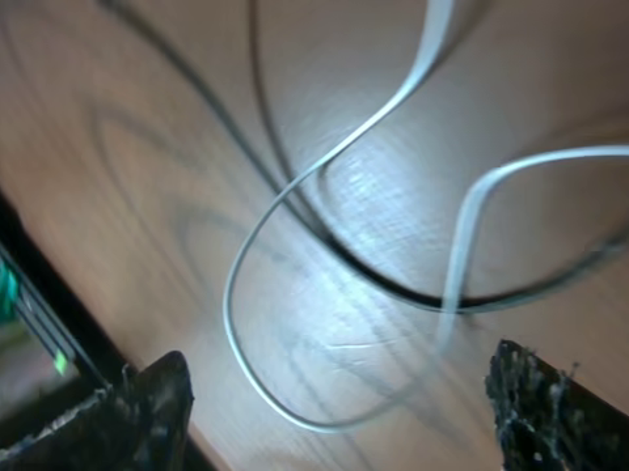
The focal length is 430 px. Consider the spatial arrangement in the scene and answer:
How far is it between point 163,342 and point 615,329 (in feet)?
0.92

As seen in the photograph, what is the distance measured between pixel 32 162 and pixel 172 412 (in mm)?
326

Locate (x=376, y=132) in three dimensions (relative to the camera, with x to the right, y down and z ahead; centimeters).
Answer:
(2.7, -4.4, 18.0)

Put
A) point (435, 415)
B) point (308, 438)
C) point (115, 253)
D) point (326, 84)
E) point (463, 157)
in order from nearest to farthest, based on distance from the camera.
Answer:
point (463, 157) → point (326, 84) → point (435, 415) → point (308, 438) → point (115, 253)

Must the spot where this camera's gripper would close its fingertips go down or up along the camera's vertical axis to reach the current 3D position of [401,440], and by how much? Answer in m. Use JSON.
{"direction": "down", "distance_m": 0.074}

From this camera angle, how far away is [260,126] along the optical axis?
212mm

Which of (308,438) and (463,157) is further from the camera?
(308,438)

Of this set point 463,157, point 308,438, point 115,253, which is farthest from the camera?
point 115,253

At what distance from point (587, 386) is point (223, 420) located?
0.771ft

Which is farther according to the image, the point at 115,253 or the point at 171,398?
the point at 115,253

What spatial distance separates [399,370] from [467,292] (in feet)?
0.19

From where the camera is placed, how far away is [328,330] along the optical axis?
0.23m

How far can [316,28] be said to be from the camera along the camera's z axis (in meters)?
0.18

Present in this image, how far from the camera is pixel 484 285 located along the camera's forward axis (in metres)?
0.17

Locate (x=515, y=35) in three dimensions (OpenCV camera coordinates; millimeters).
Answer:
(70, -69, 143)

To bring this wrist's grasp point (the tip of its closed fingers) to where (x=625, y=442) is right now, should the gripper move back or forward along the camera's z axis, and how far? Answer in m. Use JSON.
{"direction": "back", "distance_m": 0.040}

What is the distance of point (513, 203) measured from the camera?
0.523 feet

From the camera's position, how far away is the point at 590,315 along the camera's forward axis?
6.15 inches

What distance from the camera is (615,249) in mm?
146

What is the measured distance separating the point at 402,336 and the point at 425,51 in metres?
0.13

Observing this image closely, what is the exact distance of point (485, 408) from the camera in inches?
7.55

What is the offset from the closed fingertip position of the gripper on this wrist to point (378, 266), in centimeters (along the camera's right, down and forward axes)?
(2.7, -2.0, 10.5)

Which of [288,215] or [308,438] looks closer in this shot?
[288,215]

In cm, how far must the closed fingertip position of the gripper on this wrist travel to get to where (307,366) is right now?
15.5

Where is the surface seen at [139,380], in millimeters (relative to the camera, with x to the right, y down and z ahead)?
(-33, 27, 80)

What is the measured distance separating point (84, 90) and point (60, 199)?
98 mm

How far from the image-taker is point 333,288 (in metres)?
0.22
